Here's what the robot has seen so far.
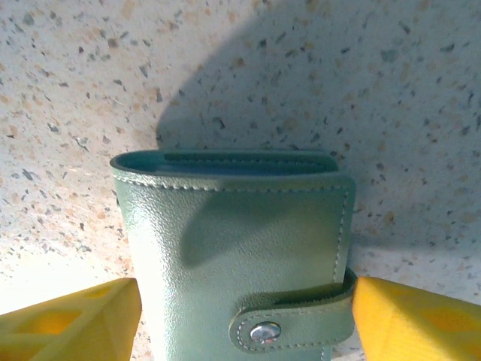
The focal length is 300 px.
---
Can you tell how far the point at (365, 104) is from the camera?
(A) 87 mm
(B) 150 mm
A
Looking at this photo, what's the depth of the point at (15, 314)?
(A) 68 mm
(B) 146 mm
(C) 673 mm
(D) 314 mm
A
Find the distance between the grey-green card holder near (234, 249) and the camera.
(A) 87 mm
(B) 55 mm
A
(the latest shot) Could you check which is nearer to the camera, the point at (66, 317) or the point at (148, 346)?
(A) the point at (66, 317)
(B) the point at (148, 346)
A
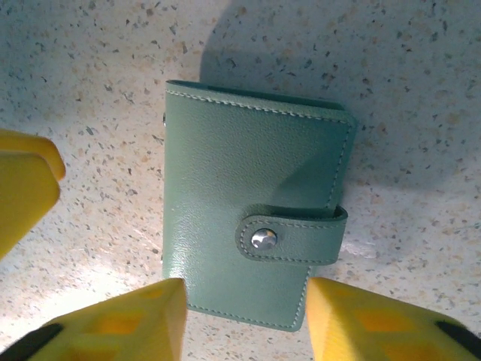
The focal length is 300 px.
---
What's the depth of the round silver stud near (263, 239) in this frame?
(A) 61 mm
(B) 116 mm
B
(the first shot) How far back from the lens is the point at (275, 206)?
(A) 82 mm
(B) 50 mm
A
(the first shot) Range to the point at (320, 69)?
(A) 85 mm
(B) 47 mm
A
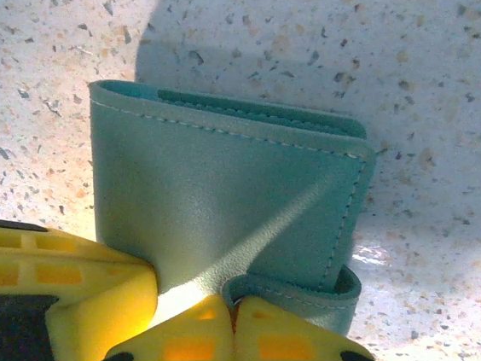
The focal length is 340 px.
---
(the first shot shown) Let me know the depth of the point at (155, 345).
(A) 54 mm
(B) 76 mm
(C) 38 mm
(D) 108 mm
D
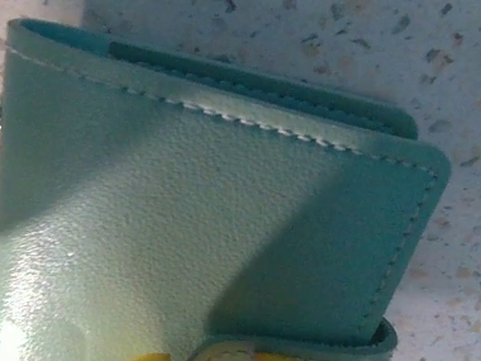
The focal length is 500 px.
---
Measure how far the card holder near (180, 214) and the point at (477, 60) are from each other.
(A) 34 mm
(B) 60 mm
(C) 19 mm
B
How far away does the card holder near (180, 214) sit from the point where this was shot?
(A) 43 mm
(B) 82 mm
B
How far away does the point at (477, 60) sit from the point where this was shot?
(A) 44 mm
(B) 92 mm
B
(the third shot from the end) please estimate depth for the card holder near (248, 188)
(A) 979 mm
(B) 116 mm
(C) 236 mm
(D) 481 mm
B
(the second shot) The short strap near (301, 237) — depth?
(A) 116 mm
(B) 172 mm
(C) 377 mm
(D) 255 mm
A
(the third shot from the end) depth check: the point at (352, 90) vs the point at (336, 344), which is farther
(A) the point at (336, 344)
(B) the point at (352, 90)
B
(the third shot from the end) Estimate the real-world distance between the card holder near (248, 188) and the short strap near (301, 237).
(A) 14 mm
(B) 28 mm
B
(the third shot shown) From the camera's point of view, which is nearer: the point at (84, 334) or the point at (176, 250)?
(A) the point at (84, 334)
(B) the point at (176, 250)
A
